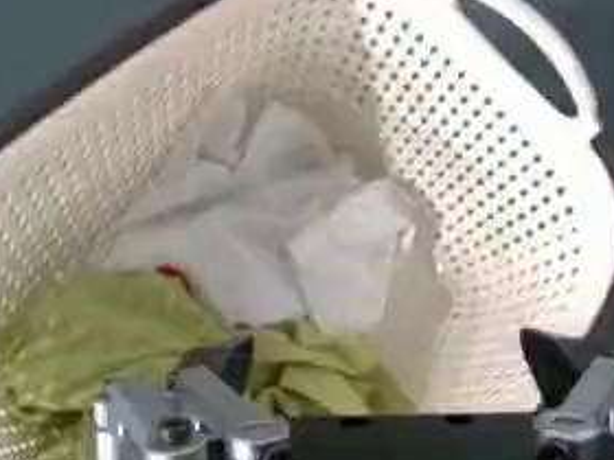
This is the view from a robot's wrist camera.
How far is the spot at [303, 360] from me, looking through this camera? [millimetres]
487
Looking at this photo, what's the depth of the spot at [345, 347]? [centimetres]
50.2
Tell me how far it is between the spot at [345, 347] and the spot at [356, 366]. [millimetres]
15
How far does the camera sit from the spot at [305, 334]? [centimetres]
49.1
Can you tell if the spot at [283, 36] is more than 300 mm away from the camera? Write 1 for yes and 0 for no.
1
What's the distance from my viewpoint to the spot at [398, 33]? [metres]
0.502
